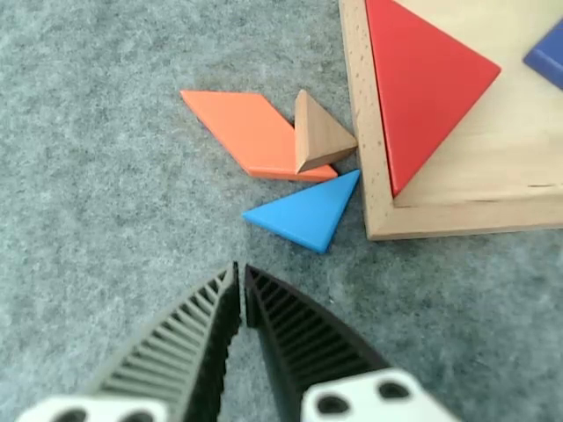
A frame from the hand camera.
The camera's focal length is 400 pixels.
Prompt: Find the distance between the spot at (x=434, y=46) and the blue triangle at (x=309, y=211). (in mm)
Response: That's roughly 82 mm.

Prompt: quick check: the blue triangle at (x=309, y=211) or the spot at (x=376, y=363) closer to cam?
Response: Looks like the spot at (x=376, y=363).

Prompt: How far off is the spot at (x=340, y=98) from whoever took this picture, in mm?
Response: Roughly 169 mm.

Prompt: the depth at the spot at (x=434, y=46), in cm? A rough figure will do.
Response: I'd say 16 cm.

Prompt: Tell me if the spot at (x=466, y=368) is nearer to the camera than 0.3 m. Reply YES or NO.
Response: YES

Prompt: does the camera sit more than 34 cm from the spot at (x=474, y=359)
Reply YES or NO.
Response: NO

